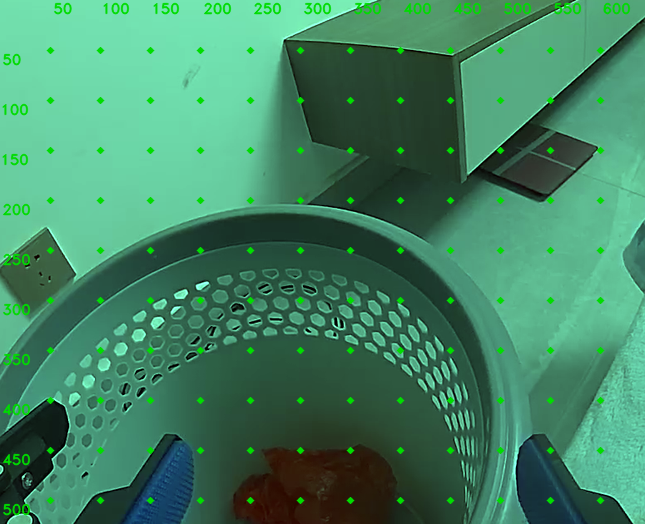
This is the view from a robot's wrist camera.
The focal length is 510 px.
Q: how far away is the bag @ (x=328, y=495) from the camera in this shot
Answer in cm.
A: From where the picture was taken, the bag @ (x=328, y=495) is about 32 centimetres away.
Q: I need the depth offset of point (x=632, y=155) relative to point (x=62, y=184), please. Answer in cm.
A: Point (x=632, y=155) is farther from the camera than point (x=62, y=184) by 40 centimetres.
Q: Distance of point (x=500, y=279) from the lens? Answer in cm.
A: Relative to the camera, point (x=500, y=279) sits at a depth of 83 centimetres.
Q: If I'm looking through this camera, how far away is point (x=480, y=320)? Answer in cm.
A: Point (x=480, y=320) has a depth from the camera of 19 centimetres.
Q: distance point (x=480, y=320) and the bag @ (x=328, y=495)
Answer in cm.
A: The real-world distance between point (x=480, y=320) and the bag @ (x=328, y=495) is approximately 20 centimetres.
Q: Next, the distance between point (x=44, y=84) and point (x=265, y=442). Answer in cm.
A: The 3D distance between point (x=44, y=84) and point (x=265, y=442) comes to 52 centimetres.
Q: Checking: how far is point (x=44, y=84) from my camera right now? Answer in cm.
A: The z-distance from the camera to point (x=44, y=84) is 56 centimetres.
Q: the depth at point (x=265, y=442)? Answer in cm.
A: Relative to the camera, point (x=265, y=442) sits at a depth of 37 centimetres.
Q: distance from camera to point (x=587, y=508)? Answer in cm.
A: Point (x=587, y=508) has a depth from the camera of 8 centimetres.
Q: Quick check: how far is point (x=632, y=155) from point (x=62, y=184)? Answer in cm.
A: The actual distance between point (x=632, y=155) and point (x=62, y=184) is close to 115 centimetres.
